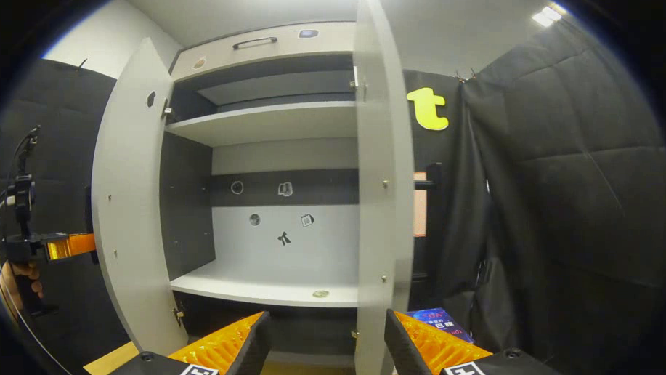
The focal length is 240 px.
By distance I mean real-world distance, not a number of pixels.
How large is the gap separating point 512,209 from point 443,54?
20.32 inches

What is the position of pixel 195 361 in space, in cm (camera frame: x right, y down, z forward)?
(-5.9, 8.0, 5.8)

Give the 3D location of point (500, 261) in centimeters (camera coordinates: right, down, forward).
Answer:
(36.4, 16.3, 38.3)

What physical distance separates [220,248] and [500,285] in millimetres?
567

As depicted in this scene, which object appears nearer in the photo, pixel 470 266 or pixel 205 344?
pixel 205 344

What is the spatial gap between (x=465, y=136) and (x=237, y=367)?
593mm

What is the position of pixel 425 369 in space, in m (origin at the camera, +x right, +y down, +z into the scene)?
(0.037, 0.077, 0.058)

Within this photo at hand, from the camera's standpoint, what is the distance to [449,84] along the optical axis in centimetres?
50.2

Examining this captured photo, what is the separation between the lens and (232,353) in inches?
2.83

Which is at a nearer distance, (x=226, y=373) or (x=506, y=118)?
(x=226, y=373)

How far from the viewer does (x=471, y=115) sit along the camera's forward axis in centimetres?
46.7

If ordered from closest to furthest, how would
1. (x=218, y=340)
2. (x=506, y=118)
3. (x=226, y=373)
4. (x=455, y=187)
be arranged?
(x=226, y=373) < (x=218, y=340) < (x=506, y=118) < (x=455, y=187)

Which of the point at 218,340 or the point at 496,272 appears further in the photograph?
the point at 496,272

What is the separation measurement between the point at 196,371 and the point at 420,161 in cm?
51.9

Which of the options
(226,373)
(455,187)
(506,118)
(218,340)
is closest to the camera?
(226,373)

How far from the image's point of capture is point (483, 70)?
1.295 ft

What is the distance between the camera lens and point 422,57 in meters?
0.525

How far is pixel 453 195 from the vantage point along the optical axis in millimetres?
475

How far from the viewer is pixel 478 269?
16.67 inches

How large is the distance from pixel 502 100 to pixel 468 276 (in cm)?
44.1

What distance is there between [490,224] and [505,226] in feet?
0.146

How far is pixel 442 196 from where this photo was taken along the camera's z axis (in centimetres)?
47.6

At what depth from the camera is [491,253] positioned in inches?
16.12
